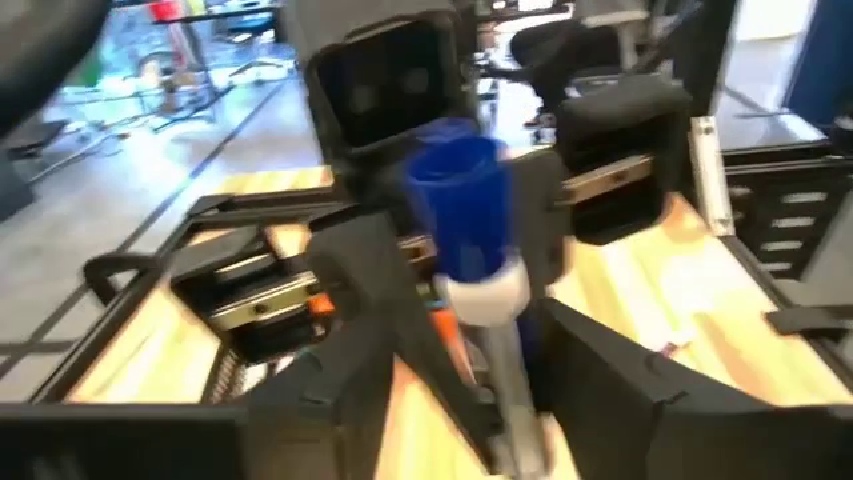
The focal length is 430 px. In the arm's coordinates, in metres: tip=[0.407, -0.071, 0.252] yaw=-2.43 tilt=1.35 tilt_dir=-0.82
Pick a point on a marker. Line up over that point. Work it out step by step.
Marker: at (465, 212)
Spot straight below the gripper: below the picture
Offset right in the picture ≈ 0.002 m
Offset up in the picture ≈ -0.011 m, after correcting for the viewing angle (in raw pixels, the point is above the landing spot)
Picture right, in the arm's axes = (cos(yaw), sin(yaw)) = (cos(-2.43), sin(-2.43)) = (-0.757, -0.653)
Picture up, in the arm's axes = (-sin(yaw), cos(yaw)) = (0.653, -0.757)
Move = offset right × picture right + offset up × picture up = 0.002 × (-0.757, -0.653) + (-0.011) × (0.653, -0.757) = (-0.009, 0.007) m
New position = tip + move = (0.407, -0.071) + (-0.009, 0.007) = (0.398, -0.064) m
Length of the move = √((-0.009)² + 0.007²) = 0.011 m
Lined up before moving (within 0.02 m)? 0.011 < 0.02, so yes
